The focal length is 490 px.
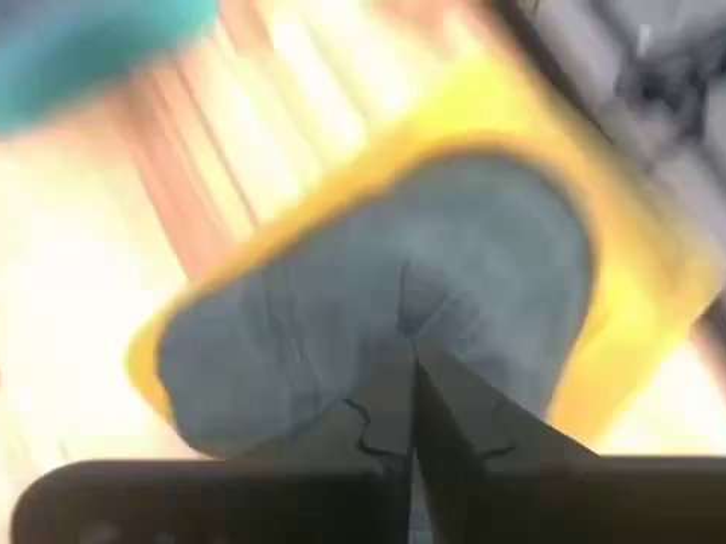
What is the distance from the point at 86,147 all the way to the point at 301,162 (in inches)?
5.09

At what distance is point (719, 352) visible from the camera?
0.301 metres

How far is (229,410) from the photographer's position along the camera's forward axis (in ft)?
0.620

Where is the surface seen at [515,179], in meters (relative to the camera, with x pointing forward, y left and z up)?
(0.255, -0.080, 0.049)

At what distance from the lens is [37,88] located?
0.930 ft

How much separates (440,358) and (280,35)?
304 millimetres

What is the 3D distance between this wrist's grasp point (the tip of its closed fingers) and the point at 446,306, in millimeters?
111

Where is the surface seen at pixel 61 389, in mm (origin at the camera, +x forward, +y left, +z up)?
(267, 165, -64)

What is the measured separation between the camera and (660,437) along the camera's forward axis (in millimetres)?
282

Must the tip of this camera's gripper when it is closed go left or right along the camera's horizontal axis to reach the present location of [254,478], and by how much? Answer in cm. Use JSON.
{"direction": "left", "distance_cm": 1.9}

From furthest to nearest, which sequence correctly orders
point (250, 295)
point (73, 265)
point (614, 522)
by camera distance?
1. point (73, 265)
2. point (250, 295)
3. point (614, 522)

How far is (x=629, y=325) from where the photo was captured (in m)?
0.282

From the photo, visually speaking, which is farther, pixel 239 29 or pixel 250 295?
pixel 239 29

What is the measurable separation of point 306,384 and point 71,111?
0.236 meters

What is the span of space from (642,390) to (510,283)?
0.126 metres

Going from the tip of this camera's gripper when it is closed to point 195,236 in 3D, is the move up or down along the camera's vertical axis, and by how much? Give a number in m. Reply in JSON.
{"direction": "up", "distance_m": 0.040}

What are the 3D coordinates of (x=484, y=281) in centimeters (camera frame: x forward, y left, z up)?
(22.7, -5.7, -0.5)

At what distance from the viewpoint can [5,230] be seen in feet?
0.920

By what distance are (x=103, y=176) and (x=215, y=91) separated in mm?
87

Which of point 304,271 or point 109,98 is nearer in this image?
point 304,271

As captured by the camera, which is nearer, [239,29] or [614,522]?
[614,522]

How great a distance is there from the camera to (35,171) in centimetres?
29.0

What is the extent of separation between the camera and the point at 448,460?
2.95 inches

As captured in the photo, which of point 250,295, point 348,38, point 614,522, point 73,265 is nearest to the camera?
point 614,522

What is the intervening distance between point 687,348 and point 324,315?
9.14 inches

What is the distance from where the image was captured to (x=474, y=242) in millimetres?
235

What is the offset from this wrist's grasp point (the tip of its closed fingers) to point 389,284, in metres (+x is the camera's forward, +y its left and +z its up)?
(0.108, 0.000, 0.013)
